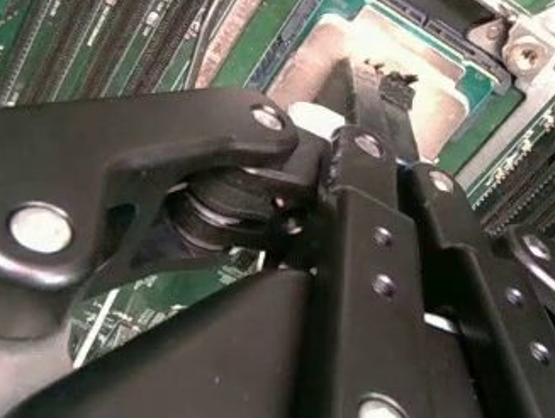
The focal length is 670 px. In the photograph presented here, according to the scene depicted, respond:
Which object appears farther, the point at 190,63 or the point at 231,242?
the point at 190,63

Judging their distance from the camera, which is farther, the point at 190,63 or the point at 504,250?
the point at 190,63

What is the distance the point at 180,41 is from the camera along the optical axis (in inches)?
6.09

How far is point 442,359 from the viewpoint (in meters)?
0.088

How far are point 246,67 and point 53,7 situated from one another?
0.046m

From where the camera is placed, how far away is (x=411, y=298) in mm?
84

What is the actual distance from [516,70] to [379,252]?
80 mm

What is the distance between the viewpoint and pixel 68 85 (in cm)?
16.3

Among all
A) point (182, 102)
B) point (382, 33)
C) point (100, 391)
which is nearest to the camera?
point (100, 391)

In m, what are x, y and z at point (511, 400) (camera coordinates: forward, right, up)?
(0.079, 0.027, -0.022)

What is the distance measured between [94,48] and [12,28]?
1.8cm

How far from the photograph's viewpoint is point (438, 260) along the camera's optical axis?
4.24 inches

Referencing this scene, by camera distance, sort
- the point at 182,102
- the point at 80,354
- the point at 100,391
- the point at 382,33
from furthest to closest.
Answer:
the point at 80,354
the point at 382,33
the point at 182,102
the point at 100,391

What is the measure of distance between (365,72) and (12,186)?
9.2 cm

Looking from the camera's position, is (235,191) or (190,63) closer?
(235,191)

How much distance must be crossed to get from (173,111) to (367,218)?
0.033 metres

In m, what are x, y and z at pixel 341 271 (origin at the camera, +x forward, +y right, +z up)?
(0.083, 0.008, -0.007)

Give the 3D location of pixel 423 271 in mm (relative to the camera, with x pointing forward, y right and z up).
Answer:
(112, 24, -10)

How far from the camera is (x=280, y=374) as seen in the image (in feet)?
0.243

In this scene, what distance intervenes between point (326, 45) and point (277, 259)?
0.057 meters

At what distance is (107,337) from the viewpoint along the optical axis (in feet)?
0.707

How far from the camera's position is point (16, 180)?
0.075m

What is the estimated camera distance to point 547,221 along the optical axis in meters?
0.177
